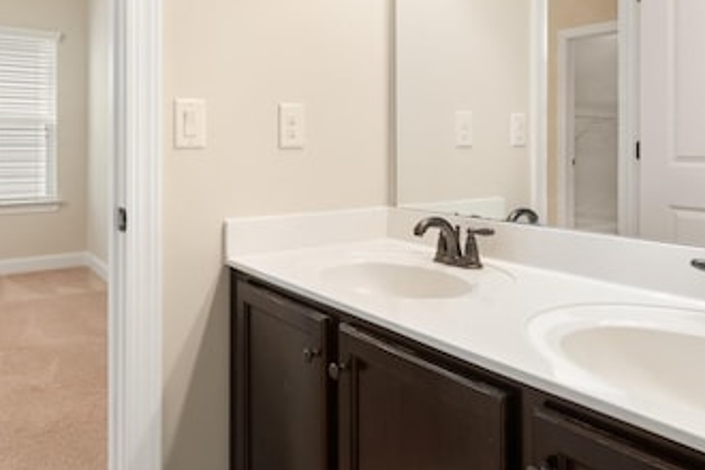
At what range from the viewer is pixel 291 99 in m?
1.72

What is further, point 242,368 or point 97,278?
point 97,278

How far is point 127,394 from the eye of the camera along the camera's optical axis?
1.55m

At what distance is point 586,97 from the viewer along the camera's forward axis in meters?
1.42

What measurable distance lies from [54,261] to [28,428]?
119 inches

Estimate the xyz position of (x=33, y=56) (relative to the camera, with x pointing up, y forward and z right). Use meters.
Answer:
(1.44, 4.87, -2.56)

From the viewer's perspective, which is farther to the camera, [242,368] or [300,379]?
[242,368]

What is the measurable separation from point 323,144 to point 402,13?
19.2 inches

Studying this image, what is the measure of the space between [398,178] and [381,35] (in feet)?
1.49

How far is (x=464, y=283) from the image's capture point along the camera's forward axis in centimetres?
148

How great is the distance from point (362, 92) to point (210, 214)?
1.97 ft

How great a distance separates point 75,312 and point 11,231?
1460mm

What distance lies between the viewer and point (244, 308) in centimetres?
160

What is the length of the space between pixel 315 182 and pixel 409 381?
0.84 meters

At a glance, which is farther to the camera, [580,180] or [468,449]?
[580,180]

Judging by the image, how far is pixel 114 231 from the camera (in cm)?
155

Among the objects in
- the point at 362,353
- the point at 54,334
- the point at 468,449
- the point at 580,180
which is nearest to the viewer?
the point at 468,449

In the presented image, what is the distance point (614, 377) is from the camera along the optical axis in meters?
1.10

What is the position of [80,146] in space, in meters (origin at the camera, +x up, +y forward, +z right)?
(0.76, 5.15, -2.27)

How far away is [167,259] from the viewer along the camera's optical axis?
157 cm

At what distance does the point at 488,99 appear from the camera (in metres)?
1.72

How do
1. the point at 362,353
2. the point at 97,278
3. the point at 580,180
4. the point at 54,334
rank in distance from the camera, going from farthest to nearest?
the point at 97,278 → the point at 54,334 → the point at 580,180 → the point at 362,353

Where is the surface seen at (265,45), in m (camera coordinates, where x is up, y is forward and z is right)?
(0.52, 1.65, -0.24)
